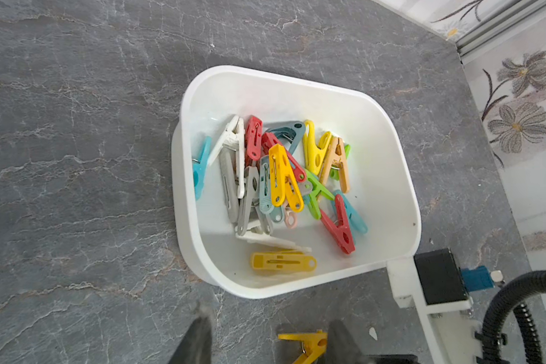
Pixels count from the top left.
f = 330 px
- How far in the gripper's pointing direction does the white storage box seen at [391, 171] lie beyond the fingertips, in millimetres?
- 241 millimetres
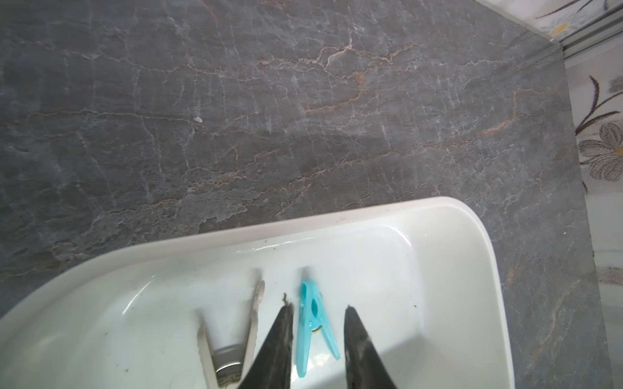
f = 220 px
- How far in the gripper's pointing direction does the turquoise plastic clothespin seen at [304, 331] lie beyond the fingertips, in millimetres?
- 27 millimetres
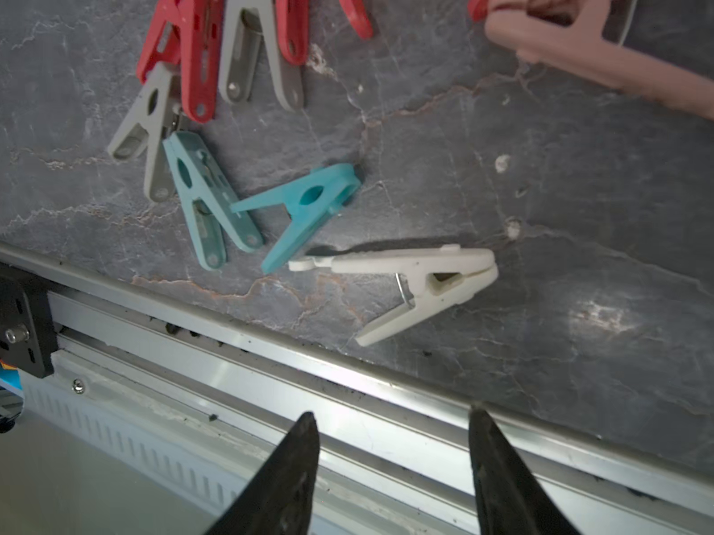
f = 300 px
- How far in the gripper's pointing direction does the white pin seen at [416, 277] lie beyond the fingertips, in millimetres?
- 26 millimetres
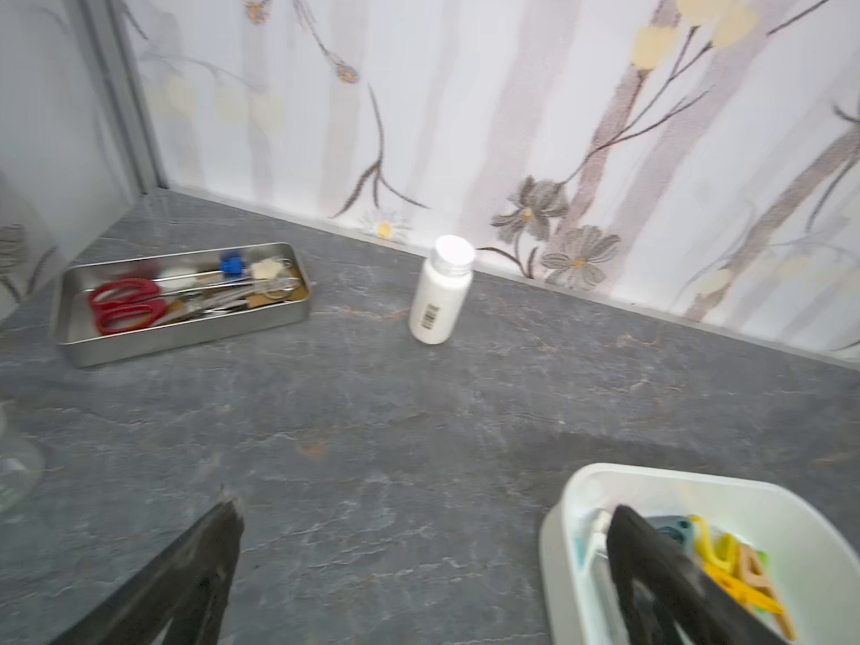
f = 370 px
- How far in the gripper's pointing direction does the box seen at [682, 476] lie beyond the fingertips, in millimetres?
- 144 millimetres
